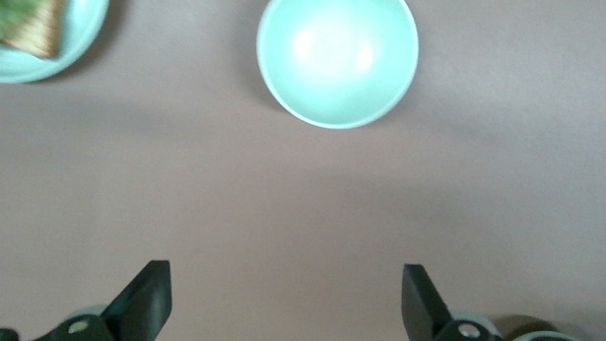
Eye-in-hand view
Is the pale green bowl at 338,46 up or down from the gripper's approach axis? up
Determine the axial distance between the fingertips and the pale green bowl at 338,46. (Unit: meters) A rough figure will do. 0.22
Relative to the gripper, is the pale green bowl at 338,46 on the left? no
